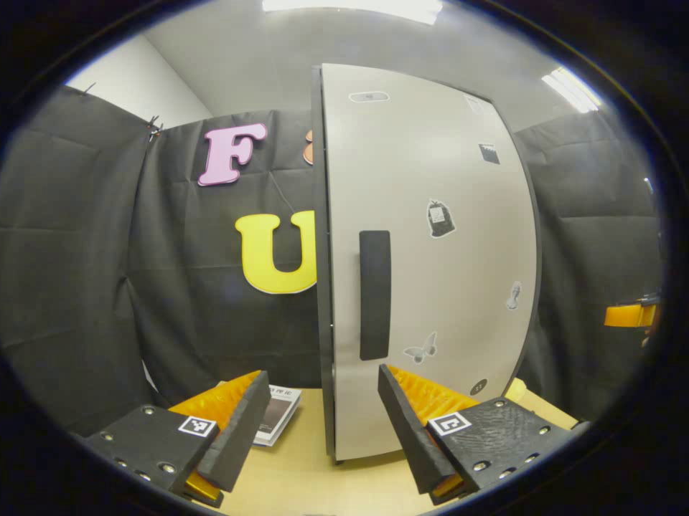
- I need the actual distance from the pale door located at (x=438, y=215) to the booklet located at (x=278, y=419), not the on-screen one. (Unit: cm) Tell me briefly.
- About 65.6 cm, straight-line.
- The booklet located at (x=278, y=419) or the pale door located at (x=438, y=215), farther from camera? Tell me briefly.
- It would be the booklet.
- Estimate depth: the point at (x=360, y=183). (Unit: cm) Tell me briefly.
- The point at (x=360, y=183) sits about 28.8 cm away.
